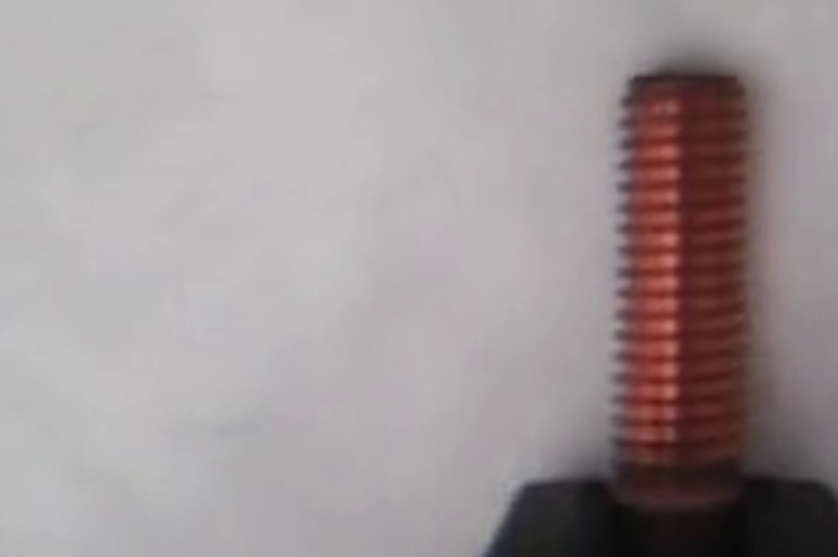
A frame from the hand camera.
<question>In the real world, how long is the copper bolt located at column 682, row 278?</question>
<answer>around 2.8 centimetres</answer>
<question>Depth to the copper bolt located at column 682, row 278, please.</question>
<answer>around 11.1 centimetres</answer>
